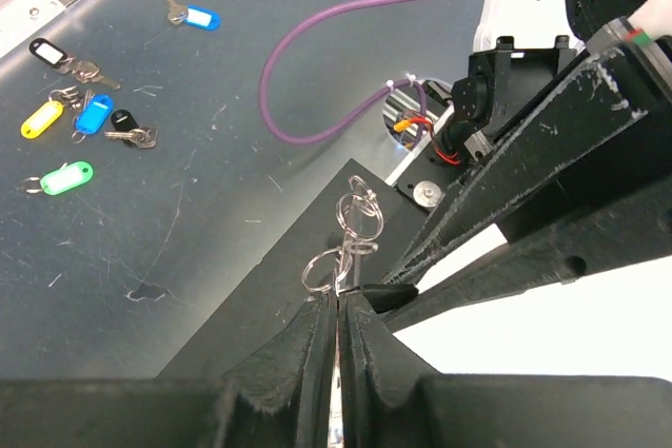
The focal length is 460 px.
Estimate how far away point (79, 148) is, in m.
0.47
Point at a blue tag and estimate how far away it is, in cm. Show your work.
Pixel: (90, 121)
Edges: (81, 133), (109, 97)
Size in the image = sqrt((109 - 81)^2 + (133 - 97)^2) = 46 px
Actual size: about 4.9 cm
Distance from the camera = focal length * actual size / size in the image = 460 * 4.9 / 46 = 49.0 cm
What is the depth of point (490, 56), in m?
0.36
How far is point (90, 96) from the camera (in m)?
0.49
